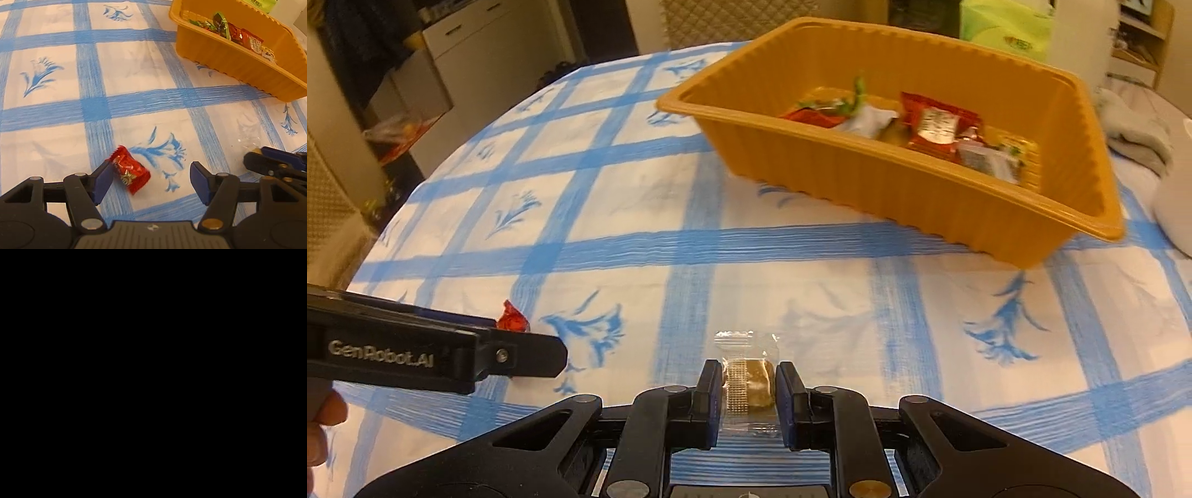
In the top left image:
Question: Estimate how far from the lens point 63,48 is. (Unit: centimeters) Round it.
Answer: 23

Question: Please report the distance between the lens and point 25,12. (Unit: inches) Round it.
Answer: 10

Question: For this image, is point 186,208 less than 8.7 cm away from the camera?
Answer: Nope

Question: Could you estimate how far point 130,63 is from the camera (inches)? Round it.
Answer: 10

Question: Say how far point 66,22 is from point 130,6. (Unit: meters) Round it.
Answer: 0.12

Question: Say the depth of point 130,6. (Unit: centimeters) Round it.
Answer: 31

